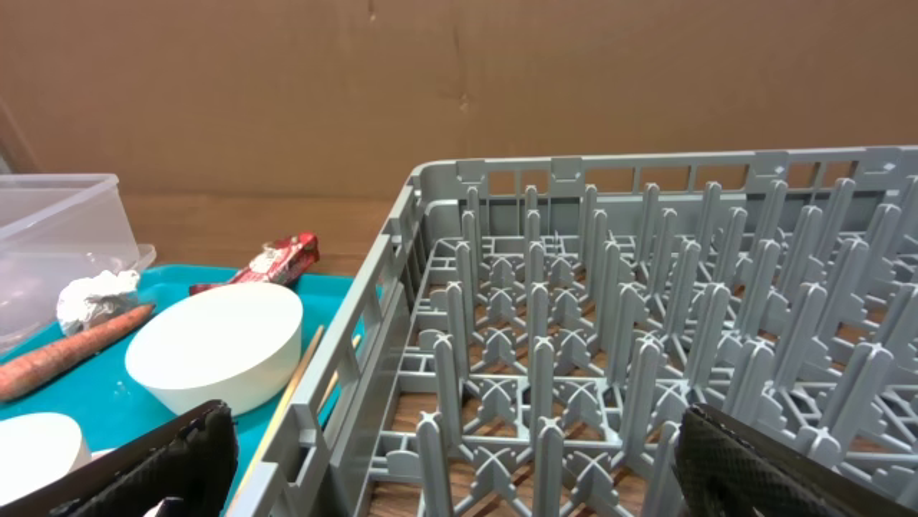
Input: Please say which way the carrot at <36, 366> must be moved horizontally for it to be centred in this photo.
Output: Right.
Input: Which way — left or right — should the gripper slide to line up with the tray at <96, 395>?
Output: Left.
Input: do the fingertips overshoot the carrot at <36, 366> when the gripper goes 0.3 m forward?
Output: Yes.
